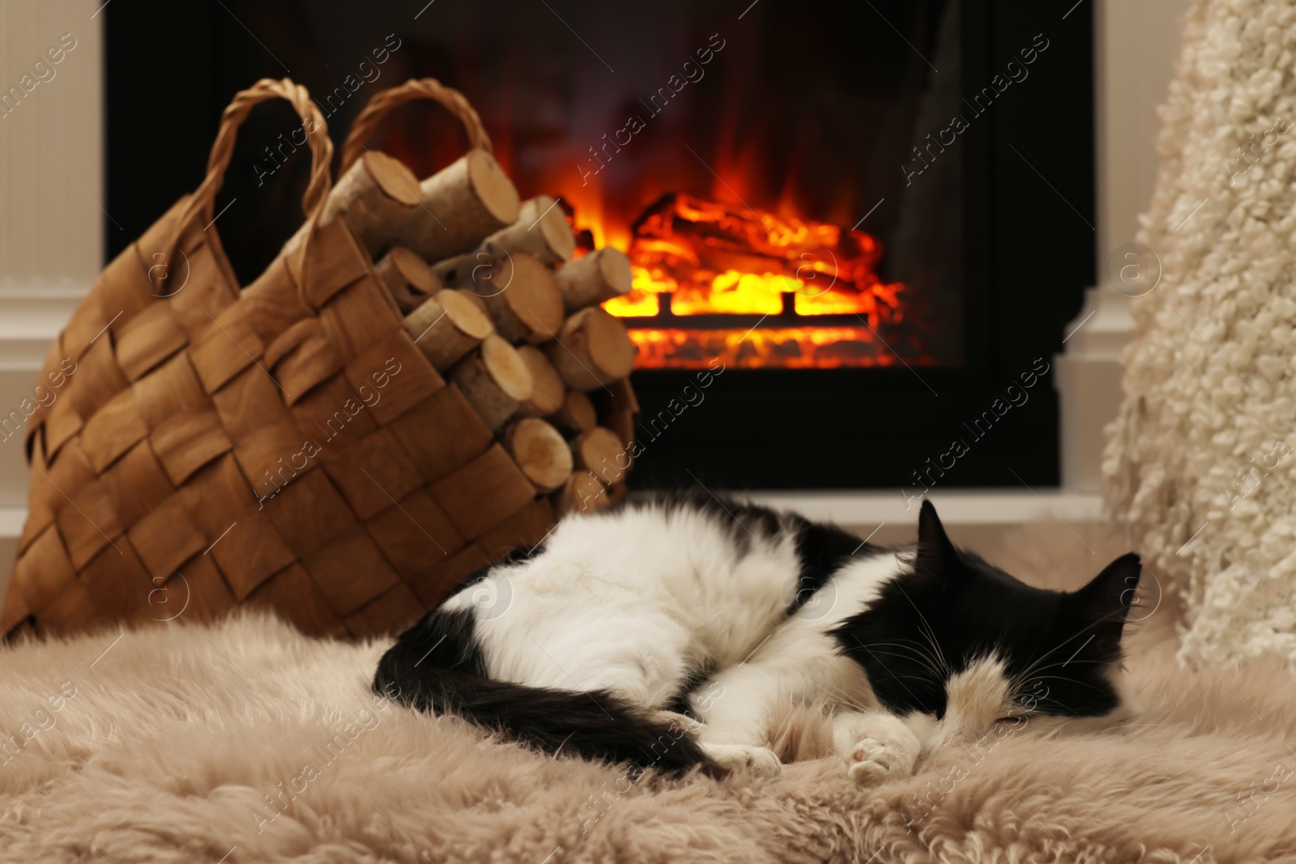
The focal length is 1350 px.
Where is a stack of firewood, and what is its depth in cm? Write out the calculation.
Pixel: (507, 313)
Edge pixels: (375, 151), (624, 492)
Apparent size = √((624 - 375)² + (492 - 151)²) = 422 px
Real size ≈ 30.8 cm
Distance = focal length · real size / apparent size = 1350 · 30.8 / 422 = 98.5 cm
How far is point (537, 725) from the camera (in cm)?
68.6
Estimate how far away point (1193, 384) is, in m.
0.887
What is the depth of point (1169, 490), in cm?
92.7
